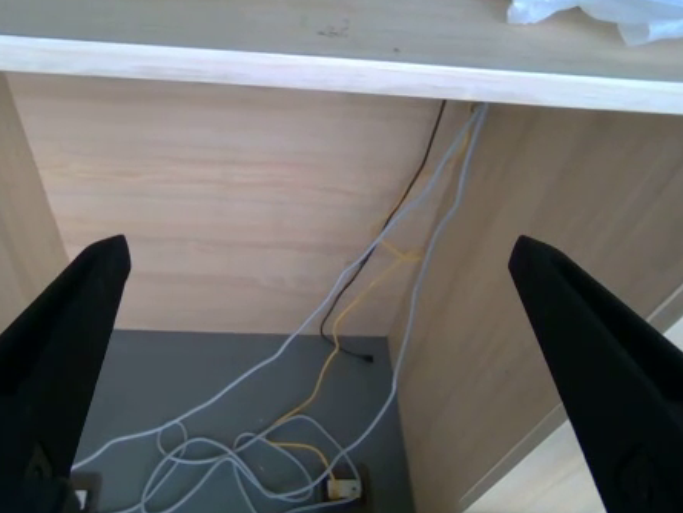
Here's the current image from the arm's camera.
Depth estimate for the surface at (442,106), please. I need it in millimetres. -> 901
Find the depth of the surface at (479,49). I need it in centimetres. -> 28.2
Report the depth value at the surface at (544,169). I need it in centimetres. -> 72.8
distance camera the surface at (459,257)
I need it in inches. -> 38.2
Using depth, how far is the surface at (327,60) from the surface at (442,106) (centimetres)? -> 69.7
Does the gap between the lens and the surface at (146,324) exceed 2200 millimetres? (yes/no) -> No
